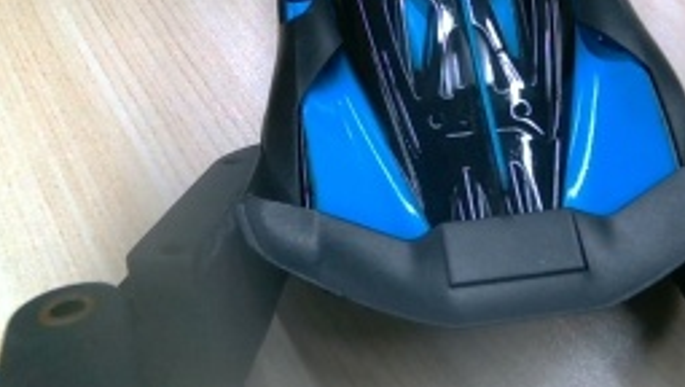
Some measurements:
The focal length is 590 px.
- Looking from the camera, how much further away is the spot at pixel (466, 4) than the spot at pixel (296, 224)? Roughly is fine.
- 2cm.
- Find the depth of the car at pixel (463, 28). Roughly is fine.
- 9cm.
- What's the distance to the spot at pixel (264, 202) from the camera position? Roughly is fine.
- 7cm.
